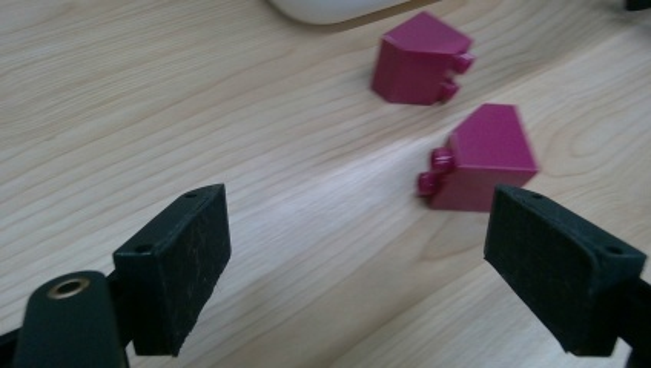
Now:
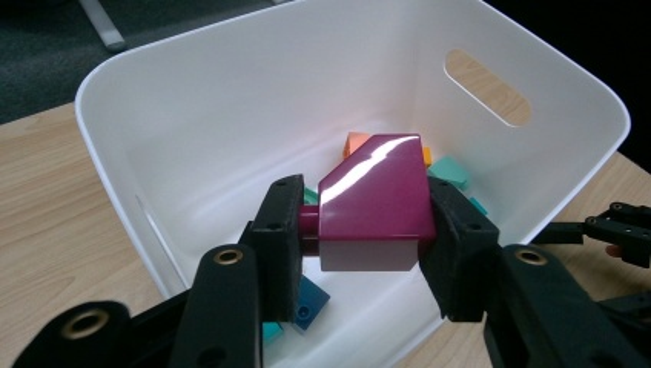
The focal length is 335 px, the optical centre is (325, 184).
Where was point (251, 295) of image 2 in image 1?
on the gripper
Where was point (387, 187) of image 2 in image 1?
moved
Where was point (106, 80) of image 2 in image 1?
out of view
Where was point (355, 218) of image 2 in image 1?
moved
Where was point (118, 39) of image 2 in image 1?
out of view
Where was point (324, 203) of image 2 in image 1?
moved
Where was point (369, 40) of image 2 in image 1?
out of view
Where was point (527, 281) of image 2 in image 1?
on the gripper
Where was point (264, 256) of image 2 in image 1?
on the gripper
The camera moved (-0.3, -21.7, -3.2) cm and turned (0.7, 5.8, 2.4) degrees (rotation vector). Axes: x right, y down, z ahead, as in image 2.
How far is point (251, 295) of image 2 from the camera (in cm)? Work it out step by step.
Match in image 1: it moves with the camera, so can't triangulate
Estimated depth ≈ 5.8 cm
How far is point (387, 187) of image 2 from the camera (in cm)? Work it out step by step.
Match in image 1: it moved, so can't triangulate
Estimated depth ≈ 9.5 cm
